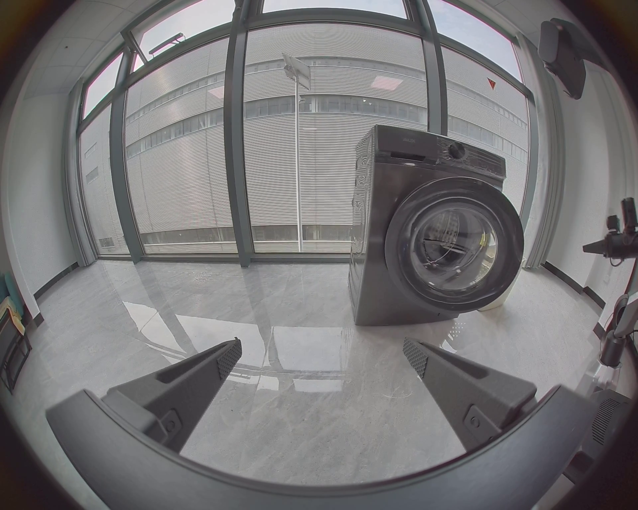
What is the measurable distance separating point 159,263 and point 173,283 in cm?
59.7

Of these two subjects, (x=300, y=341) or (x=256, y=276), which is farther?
(x=256, y=276)

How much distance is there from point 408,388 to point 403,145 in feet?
2.733

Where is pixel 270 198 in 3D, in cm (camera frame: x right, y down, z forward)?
(-36.9, -43.7, 126.7)

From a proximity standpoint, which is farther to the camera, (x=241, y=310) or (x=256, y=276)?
(x=256, y=276)

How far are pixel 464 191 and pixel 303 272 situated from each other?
1.074 metres

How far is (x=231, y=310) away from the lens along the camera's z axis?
884 mm

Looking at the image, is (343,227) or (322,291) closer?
(322,291)

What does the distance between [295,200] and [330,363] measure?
1097 mm

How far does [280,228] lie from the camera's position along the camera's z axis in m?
1.374

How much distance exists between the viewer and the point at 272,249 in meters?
1.457

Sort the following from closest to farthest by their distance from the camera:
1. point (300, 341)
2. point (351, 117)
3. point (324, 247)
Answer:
point (300, 341)
point (351, 117)
point (324, 247)

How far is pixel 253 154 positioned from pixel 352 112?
0.783 m

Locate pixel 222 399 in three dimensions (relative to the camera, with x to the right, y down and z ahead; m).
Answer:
(-0.343, 0.516, 0.451)

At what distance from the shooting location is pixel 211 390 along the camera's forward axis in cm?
6.2

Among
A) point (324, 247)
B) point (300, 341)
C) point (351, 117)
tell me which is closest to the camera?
point (300, 341)

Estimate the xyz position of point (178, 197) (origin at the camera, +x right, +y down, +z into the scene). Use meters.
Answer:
(-1.247, -0.510, 1.233)

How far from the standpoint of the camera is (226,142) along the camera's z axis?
37.19 inches

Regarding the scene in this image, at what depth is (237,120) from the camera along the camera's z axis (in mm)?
945

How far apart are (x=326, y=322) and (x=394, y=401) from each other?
1.530 ft

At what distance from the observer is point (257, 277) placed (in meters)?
1.211

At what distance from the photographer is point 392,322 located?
765mm

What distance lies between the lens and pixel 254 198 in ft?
4.158
